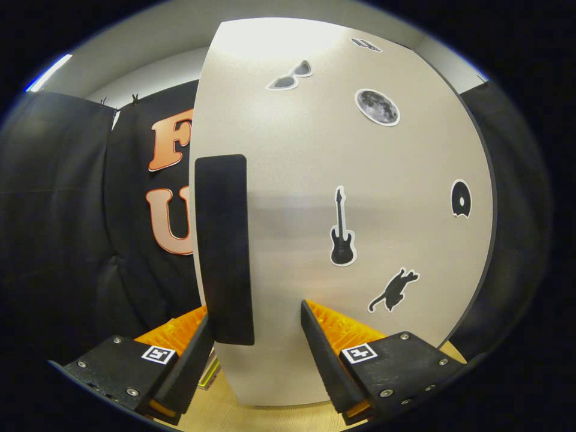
1. Give the depth of the surface at (295, 123) relative to the camera. (in mm)
149 mm
2. Would you say the shoe cabinet door at (291, 180) lies more than 70 mm from where the camera is?
yes
3. What's the distance from my viewpoint to the guitar at (338, 231) in mm?
154 mm
4. Estimate how far from the lens the surface at (355, 265) is. (in mm)
156 mm
5. So how far is the shoe cabinet door at (291, 180) from the surface at (383, 281) in mm?
132 mm
6. Depth to the surface at (343, 141), please. (in mm)
152 mm
7. Between the guitar at (338, 231) and the surface at (404, 185), how far is it in mm?
83 mm
